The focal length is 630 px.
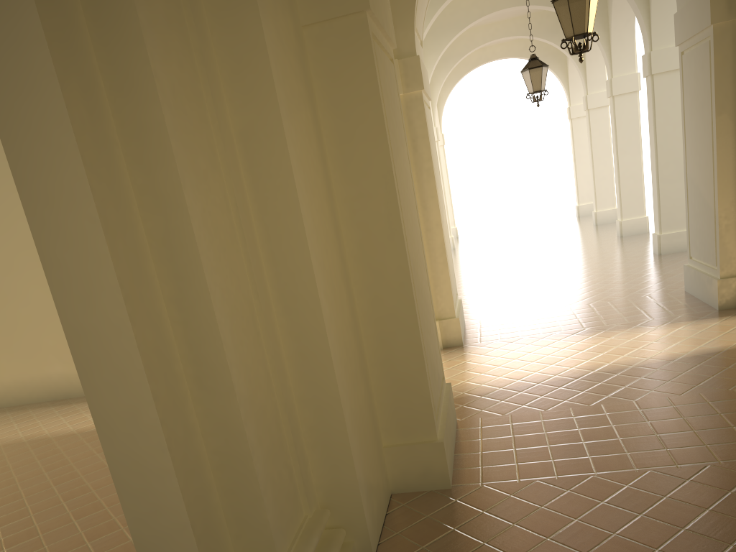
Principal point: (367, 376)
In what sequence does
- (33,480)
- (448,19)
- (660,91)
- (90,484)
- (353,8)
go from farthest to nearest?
(448,19) > (660,91) > (33,480) > (90,484) > (353,8)

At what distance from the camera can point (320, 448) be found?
4.18 metres

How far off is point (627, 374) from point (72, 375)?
874cm

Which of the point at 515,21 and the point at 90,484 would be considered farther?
the point at 515,21

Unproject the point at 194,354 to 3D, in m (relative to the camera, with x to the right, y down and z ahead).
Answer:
(-0.90, -0.11, 3.28)

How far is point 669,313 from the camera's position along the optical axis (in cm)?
894

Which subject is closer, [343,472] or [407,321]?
[343,472]

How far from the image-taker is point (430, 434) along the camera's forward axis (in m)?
5.10

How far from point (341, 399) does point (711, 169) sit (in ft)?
23.0

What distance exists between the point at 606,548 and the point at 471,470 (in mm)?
1564

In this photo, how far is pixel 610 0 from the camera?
49.6 feet

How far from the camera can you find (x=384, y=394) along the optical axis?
5.06m

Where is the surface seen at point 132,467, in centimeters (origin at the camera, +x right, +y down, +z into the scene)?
(-117, 45, 314)

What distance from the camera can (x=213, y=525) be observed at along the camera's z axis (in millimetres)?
3415

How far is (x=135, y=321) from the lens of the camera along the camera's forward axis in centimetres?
293

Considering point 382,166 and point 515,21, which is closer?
point 382,166

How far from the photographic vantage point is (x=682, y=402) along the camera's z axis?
5950 millimetres

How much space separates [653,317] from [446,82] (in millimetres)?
17870

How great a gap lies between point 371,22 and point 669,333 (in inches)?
222

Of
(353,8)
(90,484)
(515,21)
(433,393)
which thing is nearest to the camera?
(353,8)

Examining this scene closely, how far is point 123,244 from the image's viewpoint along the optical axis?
2917mm

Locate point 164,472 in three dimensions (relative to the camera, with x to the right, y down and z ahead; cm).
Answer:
(-101, 48, 312)

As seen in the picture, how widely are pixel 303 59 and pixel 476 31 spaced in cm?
1791
